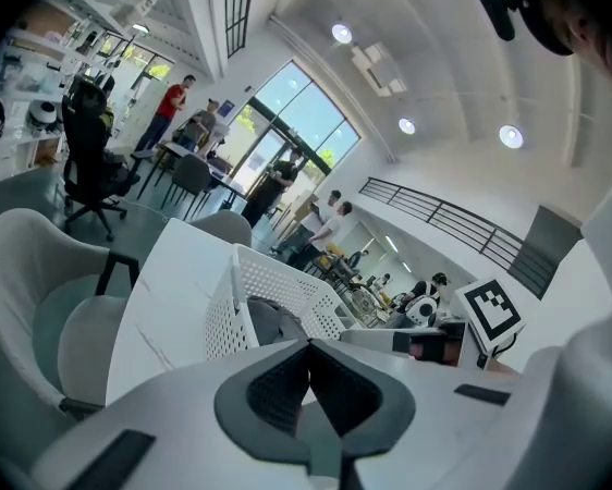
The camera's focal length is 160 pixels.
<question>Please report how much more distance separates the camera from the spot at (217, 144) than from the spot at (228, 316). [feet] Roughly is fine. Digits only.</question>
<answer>12</answer>
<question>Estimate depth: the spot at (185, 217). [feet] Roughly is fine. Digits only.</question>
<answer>7</answer>
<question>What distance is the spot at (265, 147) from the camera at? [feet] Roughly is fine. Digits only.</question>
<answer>15</answer>
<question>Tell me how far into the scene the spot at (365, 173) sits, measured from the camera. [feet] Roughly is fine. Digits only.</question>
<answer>18</answer>
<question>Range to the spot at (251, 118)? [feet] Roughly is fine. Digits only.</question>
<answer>14</answer>
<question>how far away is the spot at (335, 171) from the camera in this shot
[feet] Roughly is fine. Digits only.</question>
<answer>18</answer>
